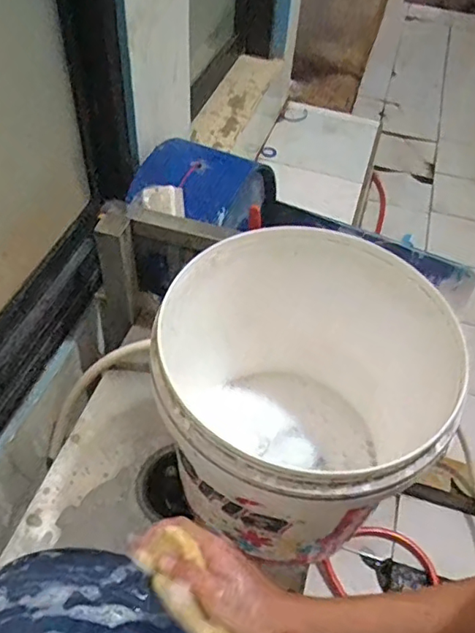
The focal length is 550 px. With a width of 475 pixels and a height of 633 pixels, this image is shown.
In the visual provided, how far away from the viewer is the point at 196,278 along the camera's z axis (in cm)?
63.8

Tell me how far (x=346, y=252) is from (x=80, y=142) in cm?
54.0

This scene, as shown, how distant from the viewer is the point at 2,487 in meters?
0.838

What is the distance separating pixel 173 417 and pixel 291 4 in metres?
1.893

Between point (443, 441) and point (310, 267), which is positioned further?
point (310, 267)

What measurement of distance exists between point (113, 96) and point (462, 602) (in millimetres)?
845

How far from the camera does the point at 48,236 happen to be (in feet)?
3.415

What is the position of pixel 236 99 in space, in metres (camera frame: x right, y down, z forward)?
(-0.004, -0.708, 1.797)

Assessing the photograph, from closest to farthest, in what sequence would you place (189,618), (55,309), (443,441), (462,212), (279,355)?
(189,618)
(443,441)
(279,355)
(55,309)
(462,212)

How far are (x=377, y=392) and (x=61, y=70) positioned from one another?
67.2 centimetres

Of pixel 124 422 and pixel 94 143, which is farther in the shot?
pixel 94 143

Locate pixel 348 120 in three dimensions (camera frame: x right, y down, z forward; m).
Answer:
(0.451, -0.793, 2.231)

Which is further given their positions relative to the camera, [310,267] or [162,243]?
[162,243]

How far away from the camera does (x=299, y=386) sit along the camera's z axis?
2.677 feet

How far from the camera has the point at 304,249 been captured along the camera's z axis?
25.02 inches

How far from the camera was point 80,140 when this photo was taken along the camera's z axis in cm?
93.6

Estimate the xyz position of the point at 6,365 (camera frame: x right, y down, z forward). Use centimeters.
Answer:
(-34.9, 7.4, 83.6)

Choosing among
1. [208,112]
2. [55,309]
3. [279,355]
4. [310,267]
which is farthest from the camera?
[208,112]

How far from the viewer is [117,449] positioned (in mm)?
784

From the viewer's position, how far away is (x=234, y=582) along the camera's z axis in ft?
1.453

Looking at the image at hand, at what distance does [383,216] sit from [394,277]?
183.8 cm

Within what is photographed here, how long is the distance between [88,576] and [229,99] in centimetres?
162.0

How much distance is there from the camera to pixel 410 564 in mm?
1393
